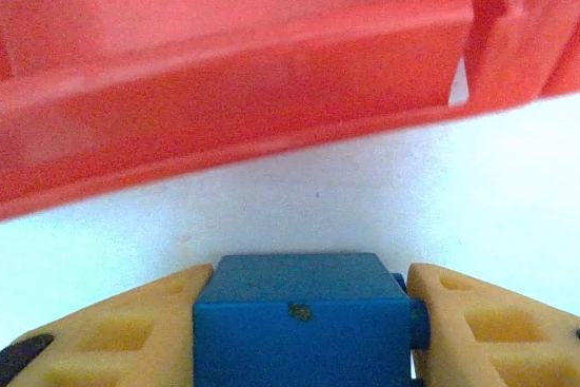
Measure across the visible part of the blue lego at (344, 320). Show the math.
True size ≈ 4.0 cm
Endpoints: (193, 320), (427, 320)
Apparent size = 427 − 193 = 234 px
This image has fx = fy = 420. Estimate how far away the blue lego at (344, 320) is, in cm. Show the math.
Distance = focal length × true size / apparent size = 420 × 4.0 / 234 = 7.2 cm
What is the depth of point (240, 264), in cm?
9.5
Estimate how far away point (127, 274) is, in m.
0.10
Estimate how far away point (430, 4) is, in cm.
6.4
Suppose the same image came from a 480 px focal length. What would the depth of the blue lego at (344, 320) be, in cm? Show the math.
Distance = focal length × true size / apparent size = 480 × 4.0 / 234 = 8.2 cm
